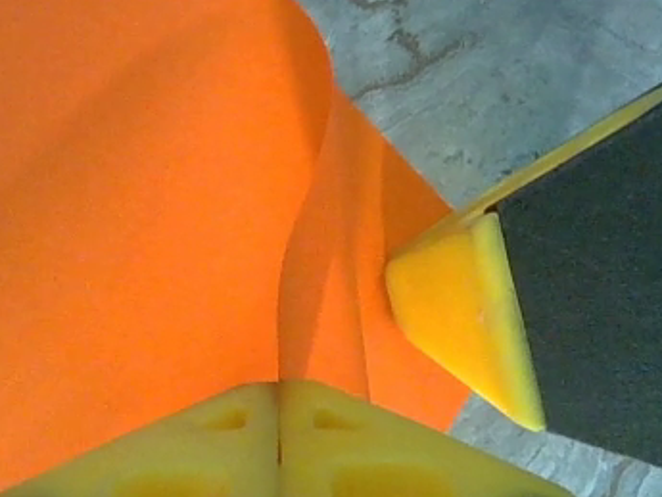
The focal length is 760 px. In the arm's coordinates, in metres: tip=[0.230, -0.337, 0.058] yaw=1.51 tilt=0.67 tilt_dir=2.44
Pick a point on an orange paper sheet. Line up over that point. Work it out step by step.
Orange paper sheet: at (12, 177)
Where the gripper would land: (169, 359)
Error right in the picture ≈ -0.027 m
Error up in the picture ≈ 0.031 m
Picture right, in the arm's axes = (cos(yaw), sin(yaw)) = (cos(1.51), sin(1.51)) = (0.061, 0.998)
Picture up, in the arm's axes = (-sin(yaw), cos(yaw)) = (-0.998, 0.061)
Move = error right × picture right + error up × picture up = -0.027 × (0.061, 0.998) + 0.031 × (-0.998, 0.061) = (-0.033, -0.025) m
Goal = tip + move = (0.230, -0.337) + (-0.033, -0.025) = (0.197, -0.362) m
Length of the move = √((-0.033)² + (-0.025)²) = 0.041 m
Lined up to begin with (within 0.02 m)? 0.041 ≥ 0.02, so no
